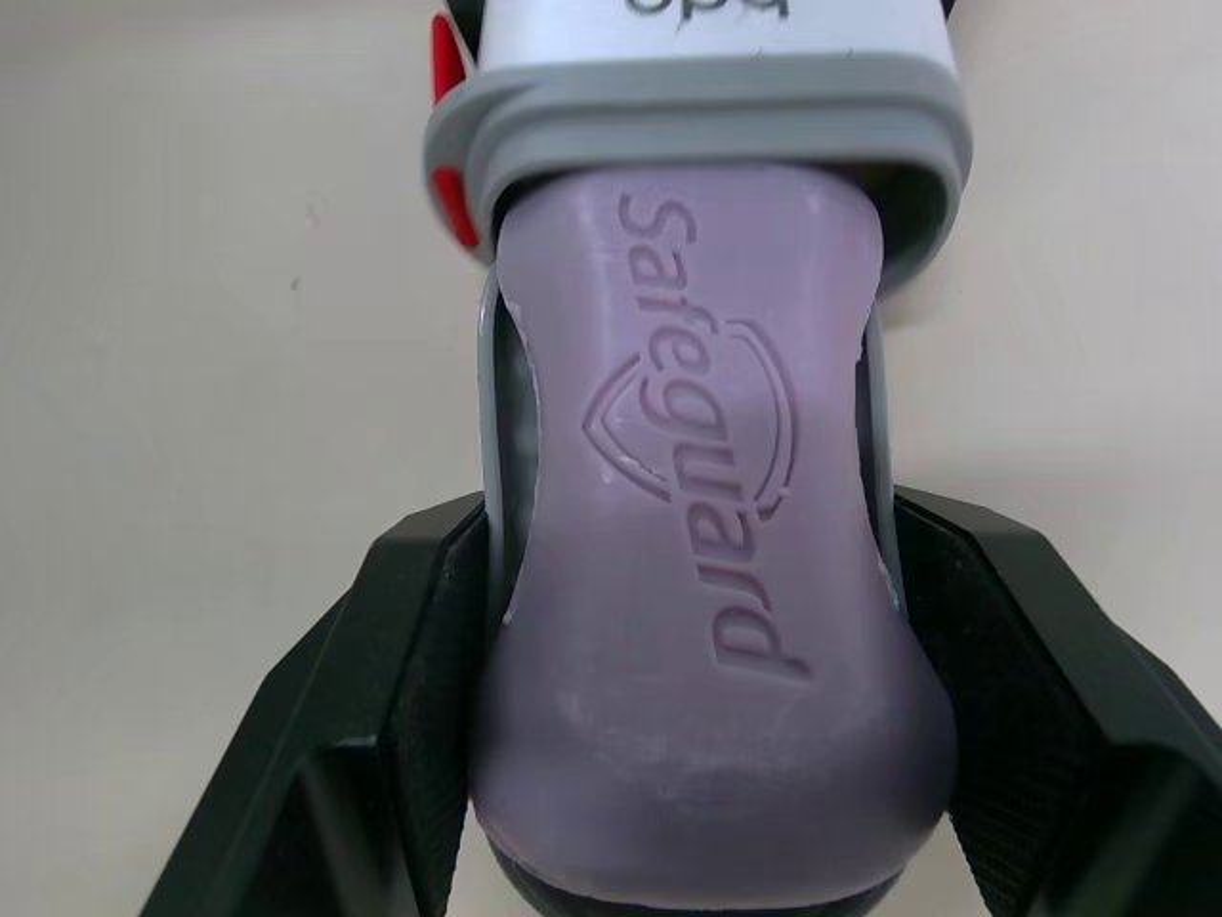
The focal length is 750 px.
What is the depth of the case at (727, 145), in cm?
8.5
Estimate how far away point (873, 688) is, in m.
0.07
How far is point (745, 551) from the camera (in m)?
0.07
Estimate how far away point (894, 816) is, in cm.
6.7
